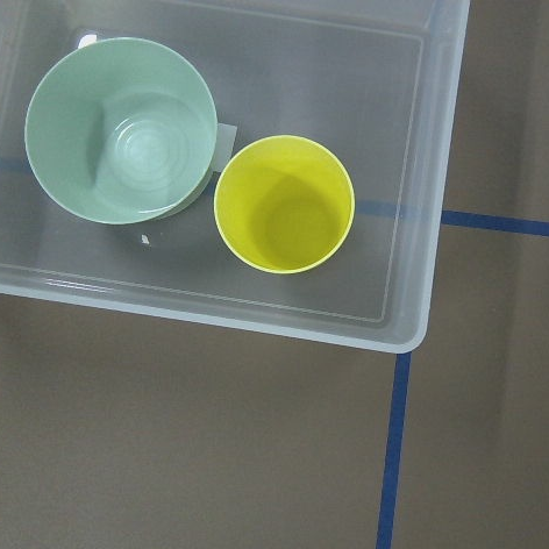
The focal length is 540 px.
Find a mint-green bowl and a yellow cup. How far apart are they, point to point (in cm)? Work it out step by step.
Mint-green bowl: pixel (121, 128), depth ~ 37.8 cm
Yellow cup: pixel (283, 202), depth ~ 36.7 cm
Offset in the image plane ~ 12.6 cm
Depth offset = 37.8 - 36.7 = 1.1 cm
Total distance = sqrt(offset in the image plane**2 + depth offset**2) = sqrt(12.6**2 + 1.1**2) = 12.6 cm
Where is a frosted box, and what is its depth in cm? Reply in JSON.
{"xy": [442, 176], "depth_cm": 28.0}
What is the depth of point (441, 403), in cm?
36.4
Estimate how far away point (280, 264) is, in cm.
35.7
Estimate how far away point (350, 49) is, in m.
0.384
